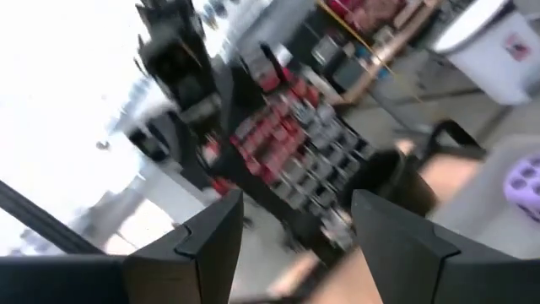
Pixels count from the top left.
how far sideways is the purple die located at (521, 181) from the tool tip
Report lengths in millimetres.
From here, 315 mm to the right.

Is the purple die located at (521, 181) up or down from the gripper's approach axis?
Move down.

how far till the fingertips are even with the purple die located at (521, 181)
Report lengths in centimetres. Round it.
Still 22 cm.

